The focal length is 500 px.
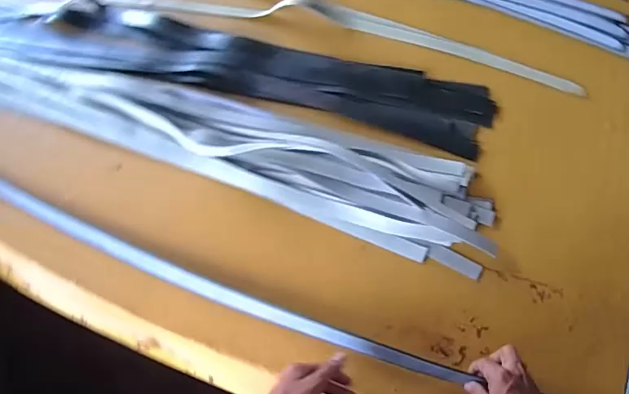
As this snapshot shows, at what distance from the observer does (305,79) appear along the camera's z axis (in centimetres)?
80.8

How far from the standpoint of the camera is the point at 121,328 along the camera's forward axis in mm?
733

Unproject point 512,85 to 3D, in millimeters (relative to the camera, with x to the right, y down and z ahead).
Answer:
(334, -188, 787)

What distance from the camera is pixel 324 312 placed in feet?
2.245

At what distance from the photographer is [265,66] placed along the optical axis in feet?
2.708

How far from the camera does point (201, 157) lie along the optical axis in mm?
767

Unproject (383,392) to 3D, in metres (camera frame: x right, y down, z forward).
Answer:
(0.088, 0.264, 0.637)

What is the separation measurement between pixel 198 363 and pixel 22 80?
659 mm

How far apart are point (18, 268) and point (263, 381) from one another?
48.5 centimetres

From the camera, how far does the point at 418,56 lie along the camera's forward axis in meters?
0.803

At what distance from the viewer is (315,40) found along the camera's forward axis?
82.6 centimetres

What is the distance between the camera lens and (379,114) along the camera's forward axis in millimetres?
775

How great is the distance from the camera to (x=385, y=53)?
807mm

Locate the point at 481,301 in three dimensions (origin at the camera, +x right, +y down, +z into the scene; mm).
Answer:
(232, 150, 669)
